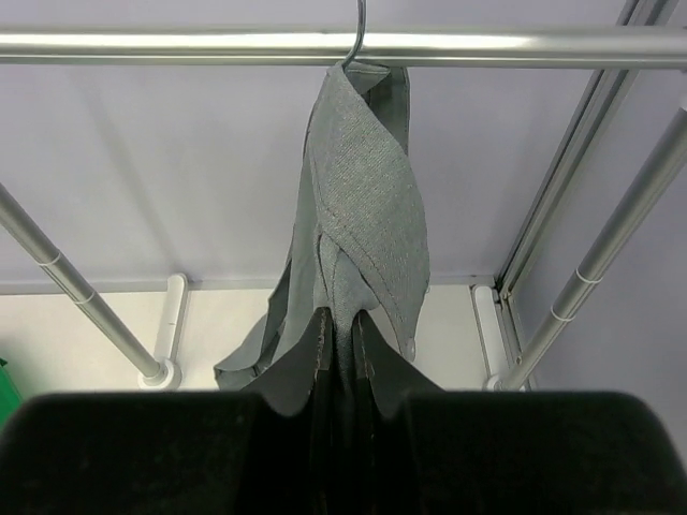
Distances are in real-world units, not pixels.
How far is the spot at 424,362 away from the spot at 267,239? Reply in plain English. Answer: The spot at 424,362 and the spot at 267,239 are 31.5 centimeters apart.
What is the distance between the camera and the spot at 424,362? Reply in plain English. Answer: The depth of the spot at 424,362 is 65.7 centimeters.
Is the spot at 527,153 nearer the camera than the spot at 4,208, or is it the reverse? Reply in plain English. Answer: Checking the spot at 527,153 against the spot at 4,208, the one with less depth is the spot at 4,208.
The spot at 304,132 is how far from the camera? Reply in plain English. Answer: The picture puts the spot at 304,132 at a depth of 51.1 centimeters.
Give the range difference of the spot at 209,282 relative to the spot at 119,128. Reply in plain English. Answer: Relative to the camera, the spot at 209,282 is deeper than the spot at 119,128 by 25.9 centimeters.
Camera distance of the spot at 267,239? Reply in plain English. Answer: Seen from the camera, the spot at 267,239 lies at a depth of 67.8 centimeters.
